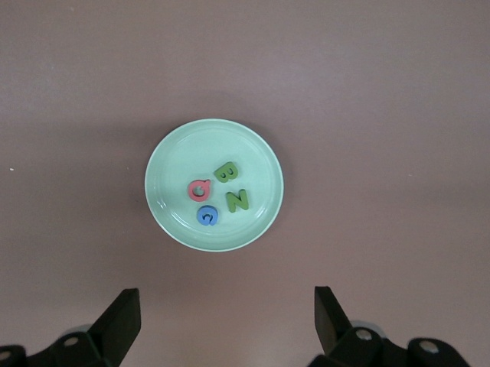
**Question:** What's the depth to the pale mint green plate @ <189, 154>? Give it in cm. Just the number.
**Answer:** 42.9

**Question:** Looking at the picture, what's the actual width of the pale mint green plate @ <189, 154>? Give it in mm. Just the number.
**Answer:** 196

